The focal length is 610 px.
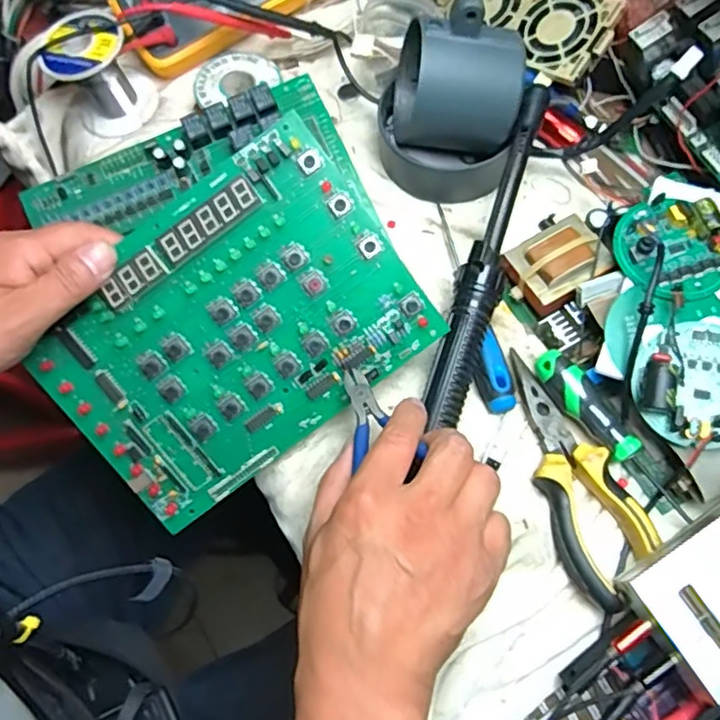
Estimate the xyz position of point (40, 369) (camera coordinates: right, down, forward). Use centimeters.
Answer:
(-18.9, 0.5, 36.0)

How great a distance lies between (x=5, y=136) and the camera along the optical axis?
48.8 centimetres

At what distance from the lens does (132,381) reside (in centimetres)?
36.9

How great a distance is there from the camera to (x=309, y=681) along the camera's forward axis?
27.6cm

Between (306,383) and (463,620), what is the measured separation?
16.4cm

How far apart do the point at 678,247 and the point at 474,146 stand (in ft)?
0.501

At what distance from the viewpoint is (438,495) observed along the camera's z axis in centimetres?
29.1

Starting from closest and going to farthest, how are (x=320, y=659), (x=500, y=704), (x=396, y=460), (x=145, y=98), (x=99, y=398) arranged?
(x=320, y=659) < (x=396, y=460) < (x=500, y=704) < (x=99, y=398) < (x=145, y=98)

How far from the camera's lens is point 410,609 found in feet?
0.908

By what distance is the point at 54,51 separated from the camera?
0.444 meters

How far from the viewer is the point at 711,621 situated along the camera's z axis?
306 millimetres

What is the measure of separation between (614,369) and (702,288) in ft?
0.236

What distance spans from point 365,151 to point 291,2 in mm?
146

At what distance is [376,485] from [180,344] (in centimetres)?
15.3

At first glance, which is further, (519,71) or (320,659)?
(519,71)

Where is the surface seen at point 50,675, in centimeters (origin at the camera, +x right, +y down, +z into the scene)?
(-17.4, 17.8, 34.3)

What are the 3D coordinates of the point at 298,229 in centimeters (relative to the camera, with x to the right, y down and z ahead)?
(-3.7, -7.7, 36.2)

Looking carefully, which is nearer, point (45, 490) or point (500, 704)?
point (500, 704)

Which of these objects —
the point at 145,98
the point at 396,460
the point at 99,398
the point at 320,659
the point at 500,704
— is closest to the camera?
the point at 320,659

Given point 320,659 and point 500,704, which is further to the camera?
point 500,704

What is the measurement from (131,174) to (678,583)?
1.410 ft

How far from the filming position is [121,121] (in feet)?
1.627

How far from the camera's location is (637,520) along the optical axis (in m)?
0.345
